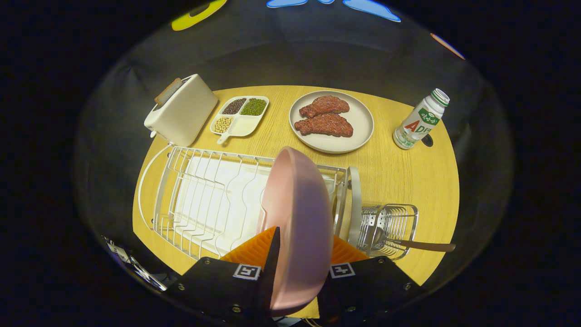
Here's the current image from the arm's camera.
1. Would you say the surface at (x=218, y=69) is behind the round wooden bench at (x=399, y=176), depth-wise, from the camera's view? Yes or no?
Yes.
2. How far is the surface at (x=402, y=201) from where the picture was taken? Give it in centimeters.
24.4 cm.
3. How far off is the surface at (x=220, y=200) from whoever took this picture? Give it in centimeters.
28.8 cm.
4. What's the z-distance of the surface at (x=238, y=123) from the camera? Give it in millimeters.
364 mm.
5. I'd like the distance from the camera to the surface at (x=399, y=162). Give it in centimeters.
27.7 cm.
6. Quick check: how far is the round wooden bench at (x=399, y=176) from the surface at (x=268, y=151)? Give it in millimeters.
301 mm.
